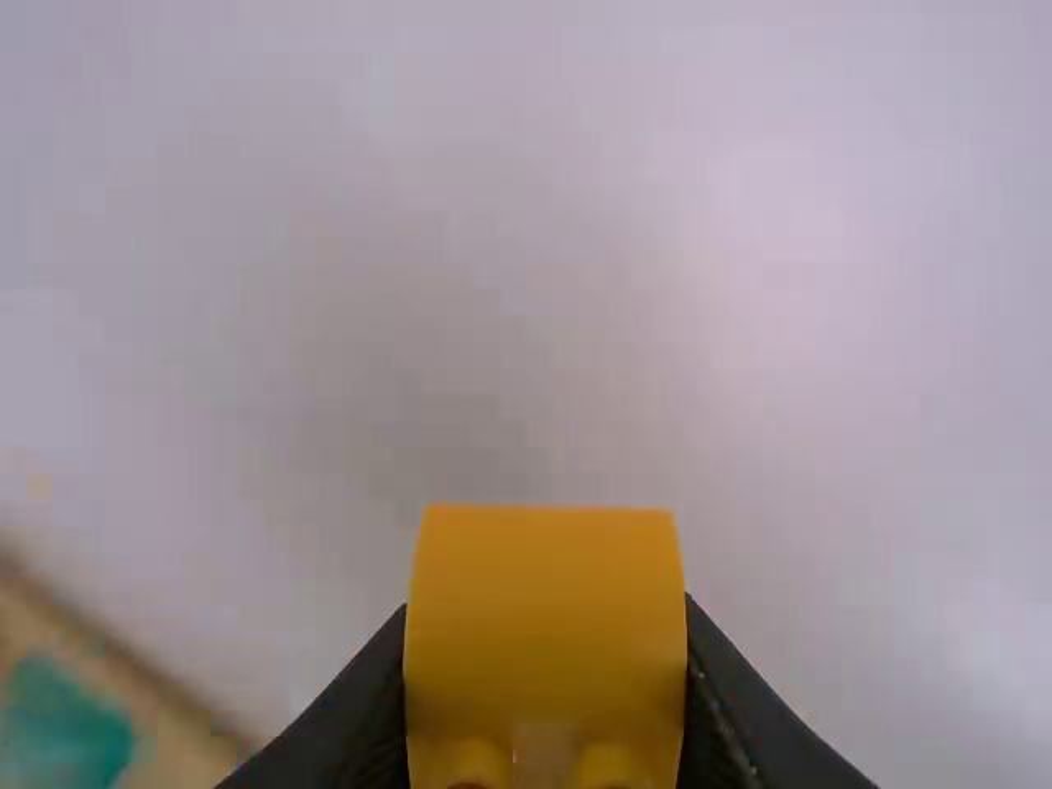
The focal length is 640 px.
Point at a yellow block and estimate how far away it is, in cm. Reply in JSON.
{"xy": [546, 669], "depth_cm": 7.6}
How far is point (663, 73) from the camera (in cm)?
13.8
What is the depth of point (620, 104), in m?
0.14
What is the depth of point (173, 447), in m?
0.17
